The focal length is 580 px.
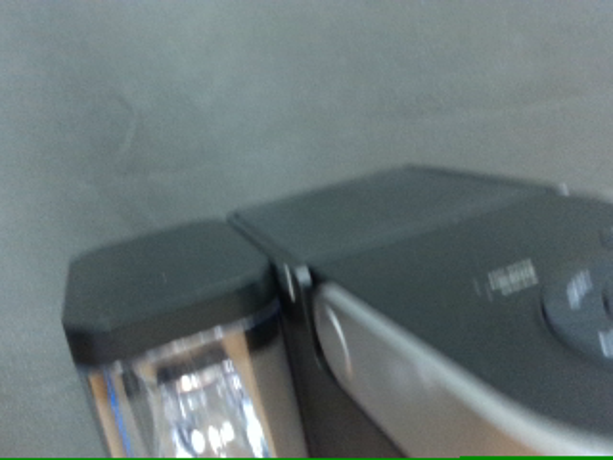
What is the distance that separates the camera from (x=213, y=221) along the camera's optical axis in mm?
308

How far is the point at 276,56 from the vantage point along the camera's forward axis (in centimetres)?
41.5

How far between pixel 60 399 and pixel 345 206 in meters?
0.27

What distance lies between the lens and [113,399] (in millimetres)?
206

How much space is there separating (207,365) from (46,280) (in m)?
0.24

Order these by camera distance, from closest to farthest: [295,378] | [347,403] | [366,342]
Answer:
[366,342] < [347,403] < [295,378]

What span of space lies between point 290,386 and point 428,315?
9.7 centimetres

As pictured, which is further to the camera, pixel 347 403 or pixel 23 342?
pixel 23 342

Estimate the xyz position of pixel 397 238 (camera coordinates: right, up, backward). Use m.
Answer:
(0.030, -0.003, -0.218)

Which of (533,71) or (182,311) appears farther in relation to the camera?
(533,71)

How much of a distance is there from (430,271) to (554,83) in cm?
34.1

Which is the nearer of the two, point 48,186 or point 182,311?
point 182,311

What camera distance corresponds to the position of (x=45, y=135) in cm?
38.6

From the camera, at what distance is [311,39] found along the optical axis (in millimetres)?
420

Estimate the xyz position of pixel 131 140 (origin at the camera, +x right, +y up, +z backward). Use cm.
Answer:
(-12.5, 6.0, -39.9)

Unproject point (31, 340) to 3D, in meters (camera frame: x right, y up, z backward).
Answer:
(-0.193, -0.075, -0.402)

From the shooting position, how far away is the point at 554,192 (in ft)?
0.77

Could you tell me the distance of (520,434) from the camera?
0.10m

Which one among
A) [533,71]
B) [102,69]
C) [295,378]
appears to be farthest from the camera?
[533,71]

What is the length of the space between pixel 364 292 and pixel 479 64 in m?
0.32

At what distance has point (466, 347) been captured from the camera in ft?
0.43

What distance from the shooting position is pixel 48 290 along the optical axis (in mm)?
401

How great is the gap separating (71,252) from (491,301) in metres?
0.33
